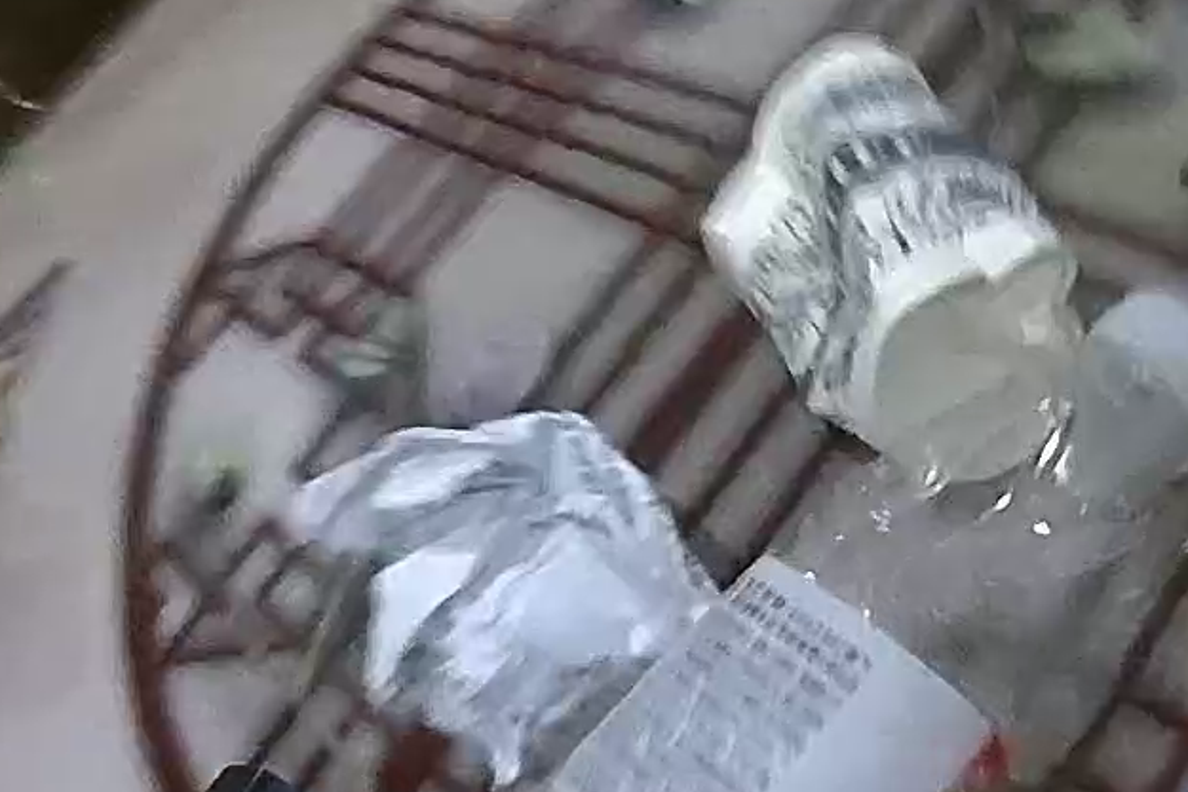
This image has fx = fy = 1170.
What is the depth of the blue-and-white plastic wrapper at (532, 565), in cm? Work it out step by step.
Actual size ~ 6.2 cm
Opposite edges: (361, 664), (656, 495)
Size in the image = sqrt((656 - 361)**2 + (664 - 495)**2) = 340 px
Distance = focal length * actual size / size in the image = 1170 * 6.2 / 340 = 21.3 cm
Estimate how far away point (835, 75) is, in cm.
24.6
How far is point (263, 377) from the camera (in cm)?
32.2
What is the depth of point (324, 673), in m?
0.263
